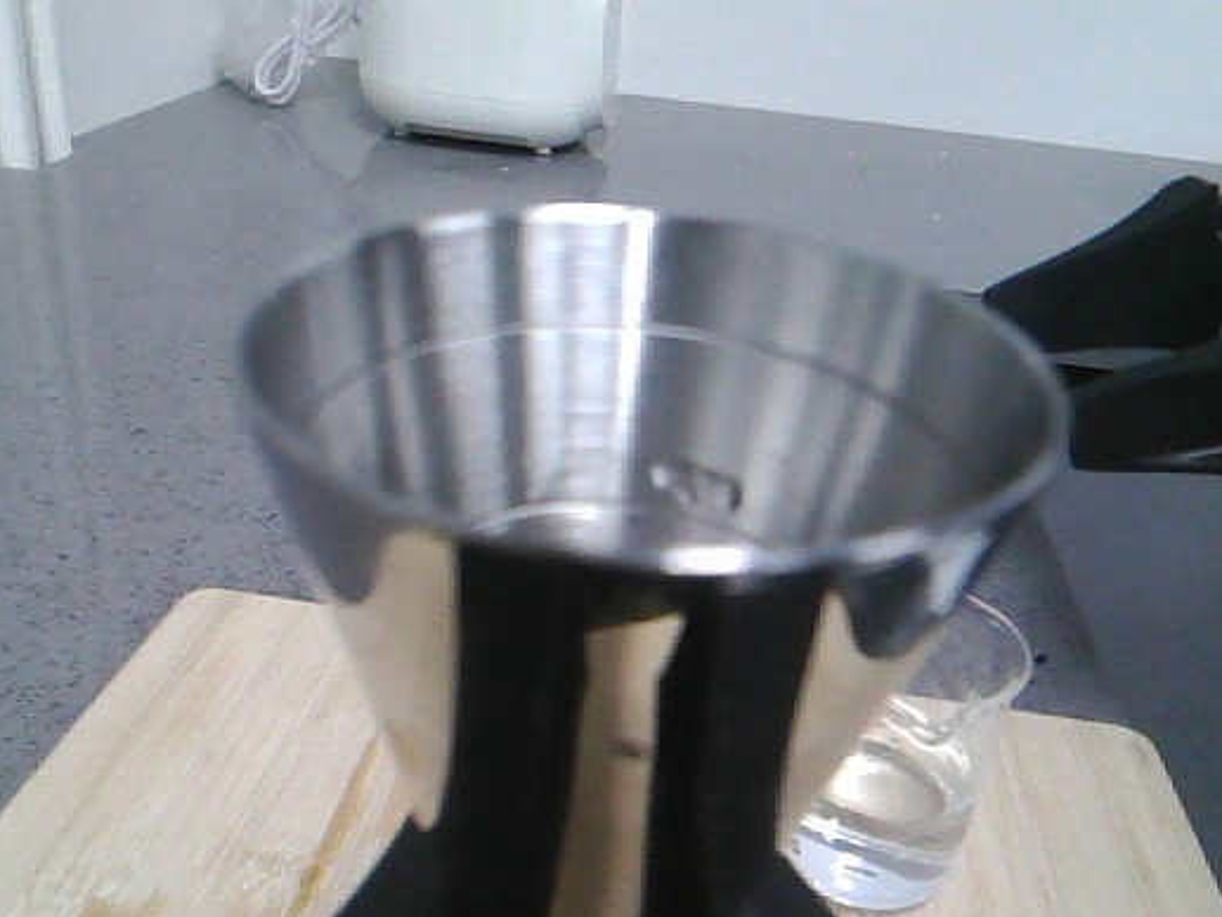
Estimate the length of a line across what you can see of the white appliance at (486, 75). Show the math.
Real span ≈ 20.9 cm
Edge pixels: (360, 75), (613, 75)
Span in pixels = 613 - 360 = 253 px
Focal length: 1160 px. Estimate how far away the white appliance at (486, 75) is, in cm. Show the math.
Depth = focal length × real span / span in pixels = 1160 × 20.9 / 253 = 95.8 cm
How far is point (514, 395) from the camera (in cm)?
11.7
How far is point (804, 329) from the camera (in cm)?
11.2
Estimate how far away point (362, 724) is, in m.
0.300
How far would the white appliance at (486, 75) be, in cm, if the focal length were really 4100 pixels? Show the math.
Depth = focal length × real span / span in pixels = 4100 × 20.9 / 253 = 338.7 cm
